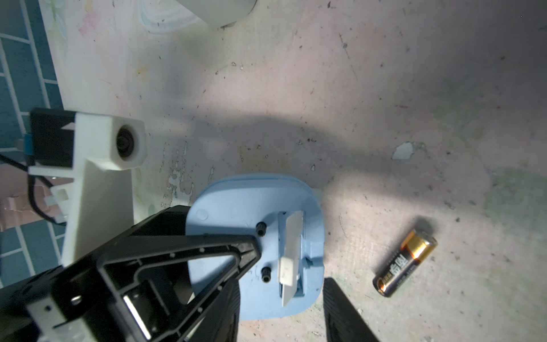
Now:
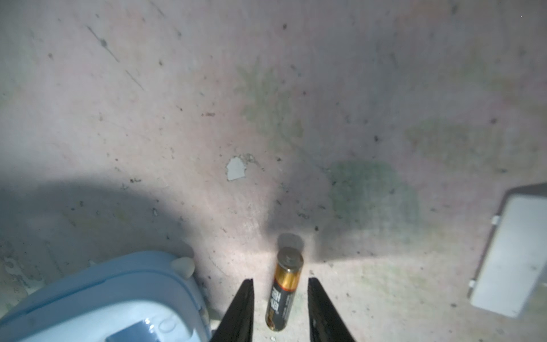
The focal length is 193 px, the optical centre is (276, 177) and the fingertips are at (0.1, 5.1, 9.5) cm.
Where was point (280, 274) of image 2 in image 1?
[414, 243]
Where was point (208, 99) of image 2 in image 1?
[408, 96]
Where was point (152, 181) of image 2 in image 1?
[325, 144]
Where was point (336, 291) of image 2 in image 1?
[450, 285]
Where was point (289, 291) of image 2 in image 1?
[416, 261]
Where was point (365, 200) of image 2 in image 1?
[522, 208]
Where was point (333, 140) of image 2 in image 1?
[510, 149]
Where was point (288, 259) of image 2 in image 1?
[423, 236]
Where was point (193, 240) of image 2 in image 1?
[333, 198]
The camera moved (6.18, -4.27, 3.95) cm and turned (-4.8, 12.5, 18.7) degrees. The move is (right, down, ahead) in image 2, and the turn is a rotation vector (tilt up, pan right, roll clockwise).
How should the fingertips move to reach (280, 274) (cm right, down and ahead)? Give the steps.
In image 1: (414, 243)
Lens distortion: small
With the camera's turn undone = (414, 243) rotated by (4.8, -12.5, -18.7) degrees = (366, 184)
Shift in y = 184 - 274 = -90 px
Pixels from centre = 184 - 177 = 7 px
Depth = (focal length * move down - pixels from centre * move ahead) / shift = (193 * (-4.27) - 7 * 3.95) / (-90) = (-824.11 - 27.65) / (-90) = -851.76 / (-90) = 9.5 cm
Right of the camera: about 0.2 cm
Down from the camera: about 4.5 cm
From the fingertips = (right, down, depth) - fingertips = (0.2, 4.5, 9.5) - (0.1, 5.1, 9.5) = (0.1, -0.6, 0.0) cm
Between the fingers? yes
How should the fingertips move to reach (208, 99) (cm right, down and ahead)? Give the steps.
In image 1: (408, 96)
Lens distortion: small
With the camera's turn undone = (408, 96) rotated by (4.8, -12.5, -18.7) degrees = (326, 56)
Shift in x = 326 - 208 = 118 px
Pixels from centre = 326 - 276 = 50 px
Depth = (focal length * move right - pixels from centre * move ahead) / shift = (193 * 6.18 - 50 * 3.95) / 118 = (1192.74 - 197.5) / 118 = 995.24 / 118 = 8.4 cm
Right of the camera: about -2.9 cm
Down from the camera: about -3.2 cm
From the fingertips = (right, down, depth) - fingertips = (-2.9, -3.2, 8.4) - (0.1, 5.1, 9.5) = (-3.0, -8.3, -1.1) cm
Between the fingers? no
